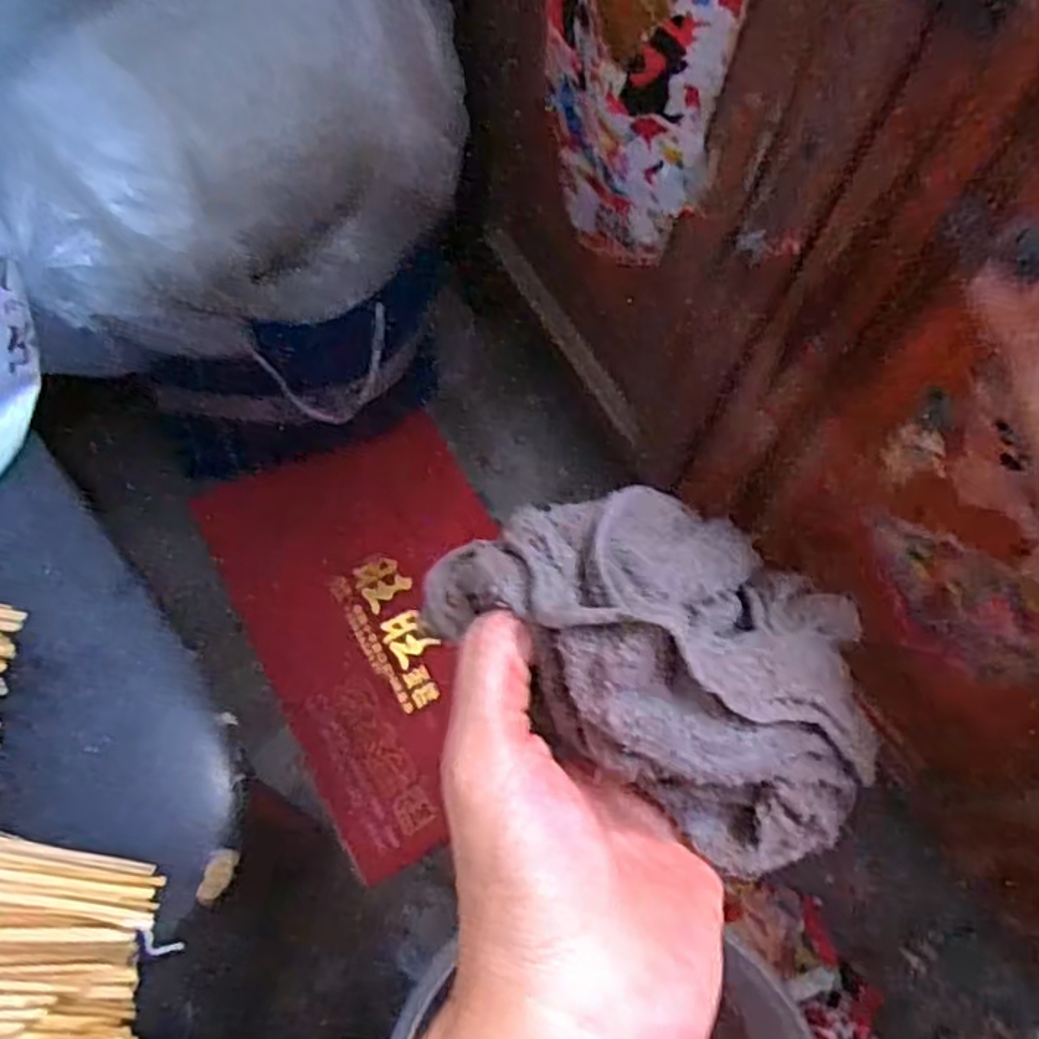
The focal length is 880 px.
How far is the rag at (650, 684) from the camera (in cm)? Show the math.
Opposite edges: (454, 549), (833, 846)
Physical span ≈ 14.4 cm
Span in the image = √((833 - 454)² + (846 - 549)²) = 482 px
Distance = focal length · physical span / span in the image = 880 · 14.4 / 482 = 26.3 cm
